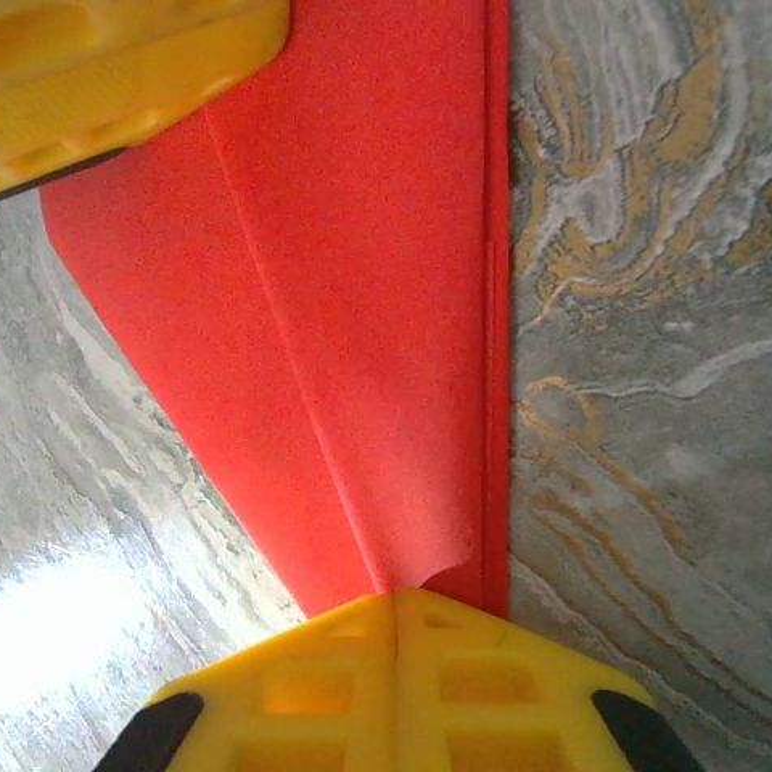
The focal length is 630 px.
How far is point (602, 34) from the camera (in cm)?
6.4
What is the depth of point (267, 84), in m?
0.085
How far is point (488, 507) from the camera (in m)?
0.081
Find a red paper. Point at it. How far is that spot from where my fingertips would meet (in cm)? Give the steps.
Where the fingertips would meet: at (398, 624), depth ≈ 9.3 cm
Red paper: at (290, 261), depth ≈ 9.0 cm
Ahead = object depth - fingertip depth = 9.0 - 9.3 = -0.3 cm
Right of the fingertips ≈ -1.5 cm
Down from the fingertips ≈ -5.3 cm
Distance = √(ahead² + right² + down²) = √((-0.3)² + (-1.5)² + (-5.3)²) = 5.5 cm
